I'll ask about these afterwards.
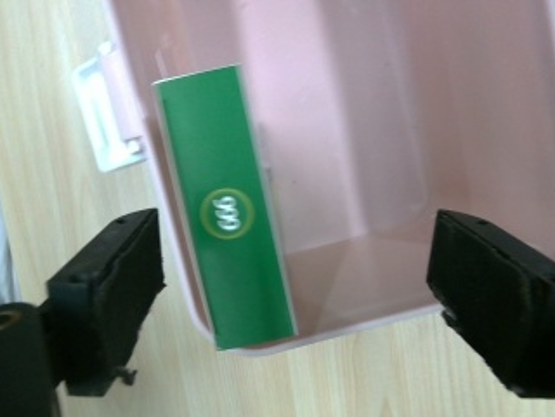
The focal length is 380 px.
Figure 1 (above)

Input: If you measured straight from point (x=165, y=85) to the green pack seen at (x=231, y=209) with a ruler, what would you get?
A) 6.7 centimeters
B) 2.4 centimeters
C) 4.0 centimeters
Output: C
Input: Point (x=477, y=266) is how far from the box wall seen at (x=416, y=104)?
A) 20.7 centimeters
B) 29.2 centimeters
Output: A
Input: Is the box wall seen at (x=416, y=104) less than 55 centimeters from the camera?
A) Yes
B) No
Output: A
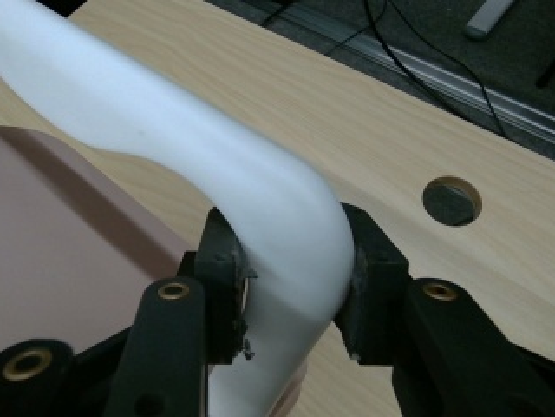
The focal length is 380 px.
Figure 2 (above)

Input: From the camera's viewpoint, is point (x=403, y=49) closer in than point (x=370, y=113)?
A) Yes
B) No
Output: B
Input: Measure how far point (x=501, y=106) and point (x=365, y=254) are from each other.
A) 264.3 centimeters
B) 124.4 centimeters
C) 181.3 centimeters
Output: B
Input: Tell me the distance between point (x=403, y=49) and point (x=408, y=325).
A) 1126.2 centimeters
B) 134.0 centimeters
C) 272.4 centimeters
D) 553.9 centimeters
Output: B
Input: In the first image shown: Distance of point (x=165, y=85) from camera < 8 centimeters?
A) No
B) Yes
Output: A
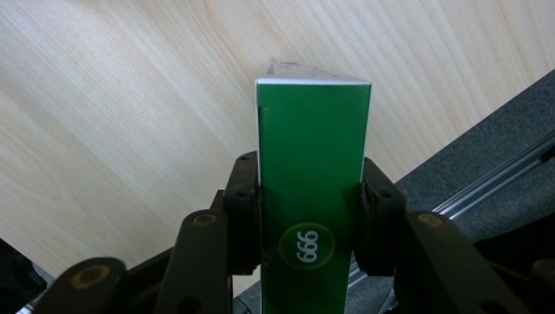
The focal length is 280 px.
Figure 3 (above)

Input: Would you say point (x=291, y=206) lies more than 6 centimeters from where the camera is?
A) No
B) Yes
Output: B
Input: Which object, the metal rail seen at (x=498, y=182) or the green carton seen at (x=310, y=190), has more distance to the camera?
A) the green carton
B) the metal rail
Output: B
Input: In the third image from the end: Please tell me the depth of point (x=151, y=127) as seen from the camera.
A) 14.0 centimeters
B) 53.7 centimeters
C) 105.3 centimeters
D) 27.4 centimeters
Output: A
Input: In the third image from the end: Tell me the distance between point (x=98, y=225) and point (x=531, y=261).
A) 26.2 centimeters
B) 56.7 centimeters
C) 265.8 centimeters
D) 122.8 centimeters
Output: A
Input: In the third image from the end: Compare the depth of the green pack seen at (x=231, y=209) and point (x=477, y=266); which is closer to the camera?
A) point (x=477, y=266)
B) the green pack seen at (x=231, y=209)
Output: A
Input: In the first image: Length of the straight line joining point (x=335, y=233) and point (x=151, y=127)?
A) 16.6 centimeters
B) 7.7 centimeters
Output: A
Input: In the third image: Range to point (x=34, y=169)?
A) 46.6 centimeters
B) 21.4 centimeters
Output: B
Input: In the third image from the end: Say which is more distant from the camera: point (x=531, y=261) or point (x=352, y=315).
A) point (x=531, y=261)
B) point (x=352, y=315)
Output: B
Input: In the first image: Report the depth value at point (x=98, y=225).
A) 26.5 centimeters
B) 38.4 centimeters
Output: A
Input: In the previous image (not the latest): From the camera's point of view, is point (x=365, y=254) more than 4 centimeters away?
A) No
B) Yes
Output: B
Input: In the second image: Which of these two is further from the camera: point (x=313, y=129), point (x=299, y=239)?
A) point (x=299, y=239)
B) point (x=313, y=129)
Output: B
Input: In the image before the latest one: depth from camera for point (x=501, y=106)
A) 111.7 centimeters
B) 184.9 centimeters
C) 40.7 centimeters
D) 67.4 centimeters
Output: A
